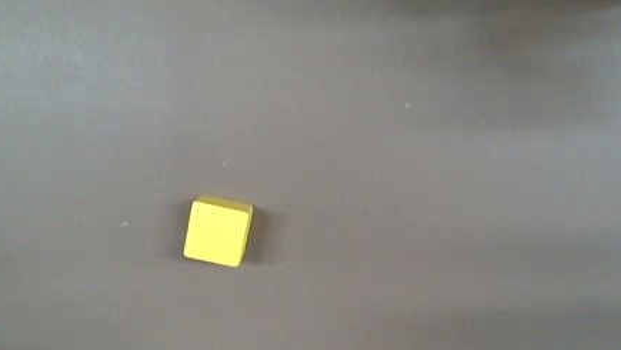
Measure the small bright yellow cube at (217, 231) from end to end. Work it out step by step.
Actual span ~ 5.6 cm
Edge pixels: (211, 262), (224, 199)
Span in pixels = sqrt((224 - 211)**2 + (262 - 199)**2) = 64 px
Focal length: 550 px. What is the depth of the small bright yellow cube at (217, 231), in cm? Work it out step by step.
Depth = focal length * actual span / span in pixels = 550 * 5.6 / 64 = 48.1 cm
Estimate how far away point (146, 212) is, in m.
0.520
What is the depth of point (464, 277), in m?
0.519
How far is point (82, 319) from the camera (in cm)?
54.1
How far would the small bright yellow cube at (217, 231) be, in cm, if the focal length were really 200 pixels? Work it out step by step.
Depth = focal length * actual span / span in pixels = 200 * 5.6 / 64 = 17.5 cm
